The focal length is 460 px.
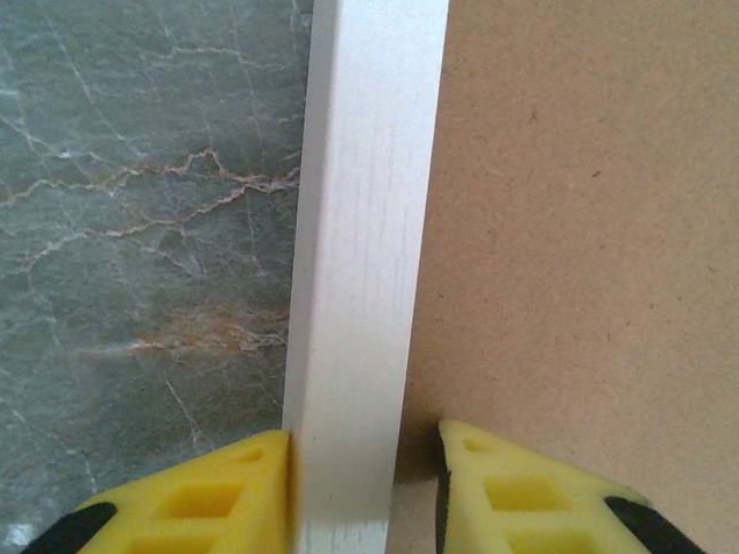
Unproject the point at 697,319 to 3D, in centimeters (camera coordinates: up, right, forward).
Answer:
(-1.2, 9.2, 12.9)

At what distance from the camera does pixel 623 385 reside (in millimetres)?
126

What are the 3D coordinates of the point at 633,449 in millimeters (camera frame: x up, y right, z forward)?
(-49, 75, 130)

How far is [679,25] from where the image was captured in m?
0.112

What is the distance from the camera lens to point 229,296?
96 millimetres

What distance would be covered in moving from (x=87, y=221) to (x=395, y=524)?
98 millimetres

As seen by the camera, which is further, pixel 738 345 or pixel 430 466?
pixel 738 345

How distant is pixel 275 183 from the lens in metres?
0.094

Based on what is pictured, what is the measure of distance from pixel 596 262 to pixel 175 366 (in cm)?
10.4

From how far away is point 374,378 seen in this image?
8.2cm

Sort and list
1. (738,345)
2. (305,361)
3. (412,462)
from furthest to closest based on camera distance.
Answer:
(738,345), (412,462), (305,361)

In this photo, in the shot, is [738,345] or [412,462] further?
[738,345]

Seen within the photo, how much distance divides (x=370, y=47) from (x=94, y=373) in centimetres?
8.0

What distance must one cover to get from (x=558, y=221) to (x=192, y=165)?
0.278ft

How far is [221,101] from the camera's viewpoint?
0.089 metres

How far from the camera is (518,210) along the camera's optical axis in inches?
4.30

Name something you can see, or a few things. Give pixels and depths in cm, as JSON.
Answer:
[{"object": "brown backing board", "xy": [578, 231], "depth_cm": 11.4}]

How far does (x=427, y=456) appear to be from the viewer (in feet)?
0.371
